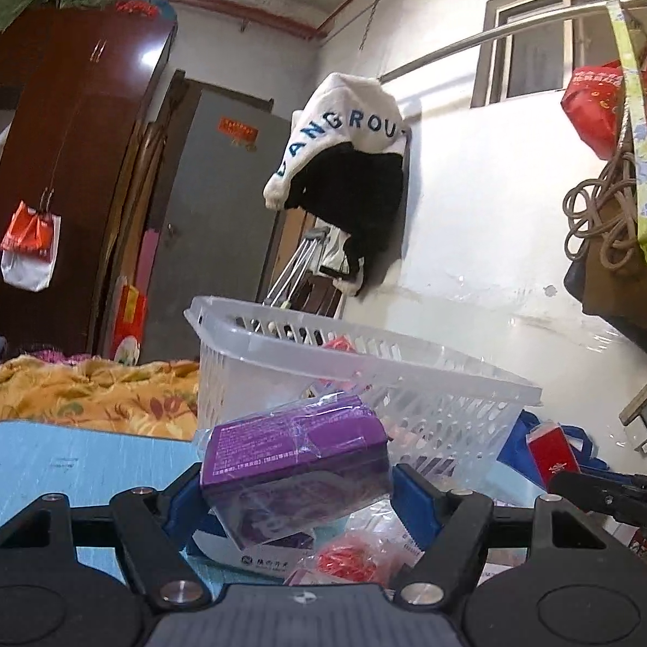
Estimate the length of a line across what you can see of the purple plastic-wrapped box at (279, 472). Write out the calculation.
Actual size ≈ 6.3 cm
Edge pixels: (204, 495), (387, 441)
Apparent size = √((387 − 204)² + (495 − 441)²) = 191 px
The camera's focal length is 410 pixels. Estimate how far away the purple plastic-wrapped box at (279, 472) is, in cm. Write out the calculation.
Depth = focal length × actual size ÷ apparent size = 410 × 6.3 ÷ 191 = 13.5 cm
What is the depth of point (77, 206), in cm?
188.8
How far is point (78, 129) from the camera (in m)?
1.725
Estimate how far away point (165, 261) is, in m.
2.489
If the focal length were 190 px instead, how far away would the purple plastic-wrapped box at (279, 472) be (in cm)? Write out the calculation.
Depth = focal length × actual size ÷ apparent size = 190 × 6.3 ÷ 191 = 6.3 cm
